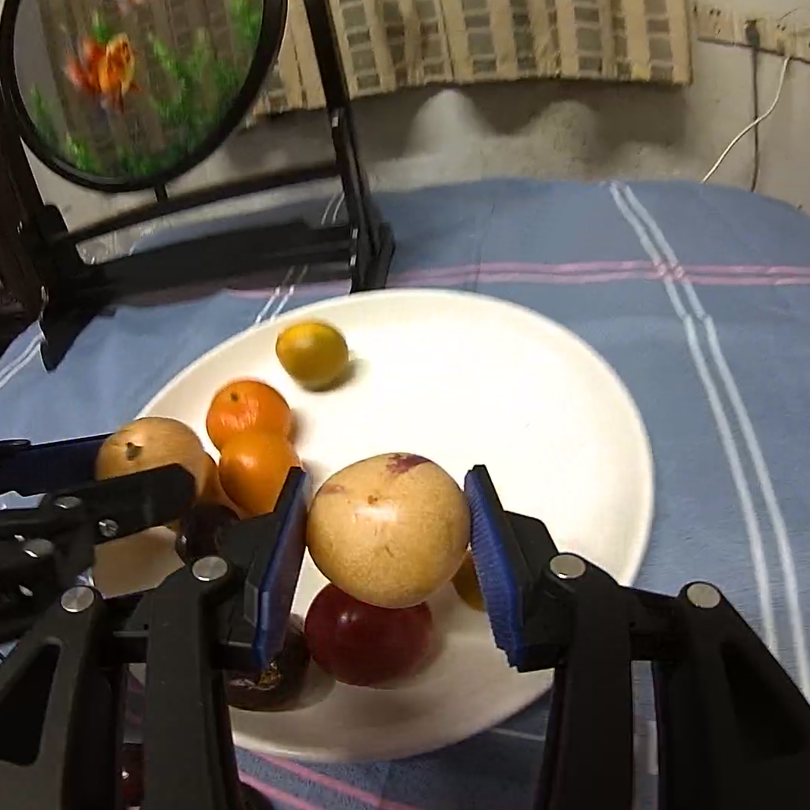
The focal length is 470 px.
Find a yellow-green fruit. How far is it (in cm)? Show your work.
Position in the image: (310, 349)
Edges: (288, 327), (339, 377)
Apparent size = sqrt((339 - 288)^2 + (377 - 327)^2) = 71 px
Actual size ≈ 4.0 cm
Depth = focal length * actual size / apparent size = 470 * 4.0 / 71 = 26.5 cm
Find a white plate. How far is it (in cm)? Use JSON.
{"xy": [462, 380], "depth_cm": 24.7}
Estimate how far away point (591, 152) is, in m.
0.819
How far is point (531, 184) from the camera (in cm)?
44.8
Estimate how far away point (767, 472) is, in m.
0.156
